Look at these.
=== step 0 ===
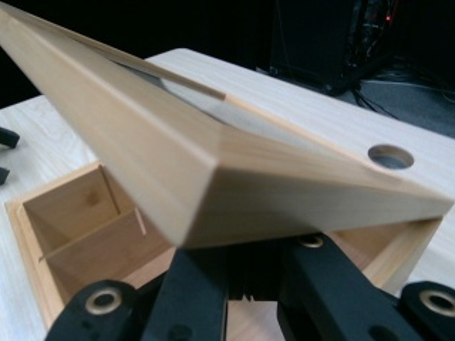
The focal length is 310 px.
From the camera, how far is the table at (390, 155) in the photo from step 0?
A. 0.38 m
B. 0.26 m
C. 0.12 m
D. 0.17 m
A. 0.38 m
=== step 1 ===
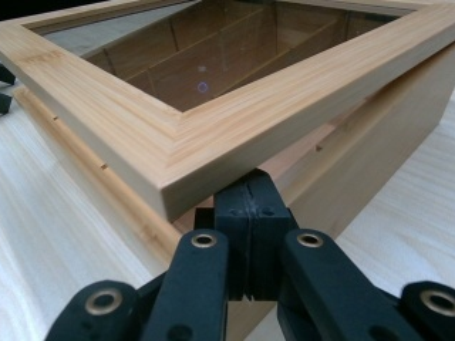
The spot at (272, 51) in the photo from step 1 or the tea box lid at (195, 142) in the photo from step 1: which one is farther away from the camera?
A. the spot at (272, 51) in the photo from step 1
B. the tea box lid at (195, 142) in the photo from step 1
A. the spot at (272, 51) in the photo from step 1
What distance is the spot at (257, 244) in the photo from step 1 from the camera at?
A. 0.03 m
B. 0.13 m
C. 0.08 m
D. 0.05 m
C. 0.08 m
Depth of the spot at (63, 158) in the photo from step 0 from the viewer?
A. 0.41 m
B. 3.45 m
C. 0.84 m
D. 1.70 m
A. 0.41 m
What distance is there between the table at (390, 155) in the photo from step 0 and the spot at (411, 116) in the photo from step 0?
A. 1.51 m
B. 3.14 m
A. 1.51 m
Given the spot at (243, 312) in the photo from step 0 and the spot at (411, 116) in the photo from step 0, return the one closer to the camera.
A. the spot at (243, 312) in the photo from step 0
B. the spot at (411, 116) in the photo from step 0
A. the spot at (243, 312) in the photo from step 0
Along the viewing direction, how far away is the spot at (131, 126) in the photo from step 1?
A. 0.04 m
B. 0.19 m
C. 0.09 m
C. 0.09 m
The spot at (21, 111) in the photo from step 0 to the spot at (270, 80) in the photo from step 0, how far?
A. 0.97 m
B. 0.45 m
B. 0.45 m
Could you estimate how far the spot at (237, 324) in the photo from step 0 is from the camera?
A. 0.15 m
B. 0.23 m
B. 0.23 m
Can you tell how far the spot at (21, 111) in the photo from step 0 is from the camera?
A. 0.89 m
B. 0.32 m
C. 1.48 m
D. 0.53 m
D. 0.53 m
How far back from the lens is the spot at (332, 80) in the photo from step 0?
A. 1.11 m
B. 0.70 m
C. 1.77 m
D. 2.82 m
C. 1.77 m
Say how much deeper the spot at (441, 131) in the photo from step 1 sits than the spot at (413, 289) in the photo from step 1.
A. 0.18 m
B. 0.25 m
A. 0.18 m
